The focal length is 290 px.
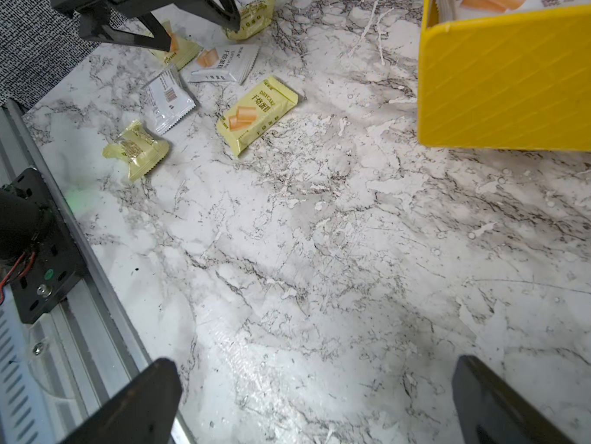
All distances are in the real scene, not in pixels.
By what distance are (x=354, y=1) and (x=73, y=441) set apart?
1.409 ft

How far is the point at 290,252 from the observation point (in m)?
0.248

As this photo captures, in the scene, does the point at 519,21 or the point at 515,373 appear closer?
the point at 519,21

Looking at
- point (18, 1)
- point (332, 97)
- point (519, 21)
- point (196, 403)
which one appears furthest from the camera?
point (18, 1)

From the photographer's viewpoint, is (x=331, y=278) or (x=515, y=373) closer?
(x=515, y=373)

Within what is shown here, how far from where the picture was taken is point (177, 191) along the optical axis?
317 millimetres

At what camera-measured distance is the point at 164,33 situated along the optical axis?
1.002 feet

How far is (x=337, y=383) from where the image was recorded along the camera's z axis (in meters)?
0.200

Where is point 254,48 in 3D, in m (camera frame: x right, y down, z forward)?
(-0.052, -0.209, 0.373)

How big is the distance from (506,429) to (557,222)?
180 millimetres

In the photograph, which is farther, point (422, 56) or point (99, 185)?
point (99, 185)

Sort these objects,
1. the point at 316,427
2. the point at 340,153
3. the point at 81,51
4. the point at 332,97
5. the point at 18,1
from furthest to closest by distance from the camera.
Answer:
1. the point at 81,51
2. the point at 18,1
3. the point at 332,97
4. the point at 340,153
5. the point at 316,427

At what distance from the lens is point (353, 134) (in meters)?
0.272

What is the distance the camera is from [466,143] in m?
0.145

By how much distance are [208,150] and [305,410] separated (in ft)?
0.828

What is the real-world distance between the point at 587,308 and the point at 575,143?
105 mm

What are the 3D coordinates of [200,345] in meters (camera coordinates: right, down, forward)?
(-0.075, 0.092, 0.243)

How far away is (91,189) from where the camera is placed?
14.39 inches

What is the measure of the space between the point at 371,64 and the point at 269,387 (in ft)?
0.976

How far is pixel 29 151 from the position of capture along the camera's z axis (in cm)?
44.2

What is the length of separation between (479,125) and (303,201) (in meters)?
0.156

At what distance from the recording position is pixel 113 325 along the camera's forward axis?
0.280m

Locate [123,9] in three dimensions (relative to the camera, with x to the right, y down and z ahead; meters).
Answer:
(-0.125, -0.145, 0.216)
